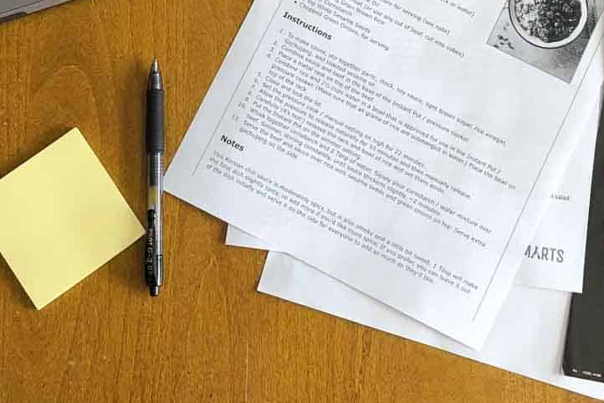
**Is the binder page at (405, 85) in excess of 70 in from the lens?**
No.

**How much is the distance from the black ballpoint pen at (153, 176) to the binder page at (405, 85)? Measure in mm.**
Around 160 mm.

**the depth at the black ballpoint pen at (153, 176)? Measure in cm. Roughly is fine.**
Around 92 cm.

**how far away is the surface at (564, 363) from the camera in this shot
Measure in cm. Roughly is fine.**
Around 92 cm.

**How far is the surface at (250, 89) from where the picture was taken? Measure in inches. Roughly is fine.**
Around 37 in.

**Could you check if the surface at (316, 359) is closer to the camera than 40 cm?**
No.

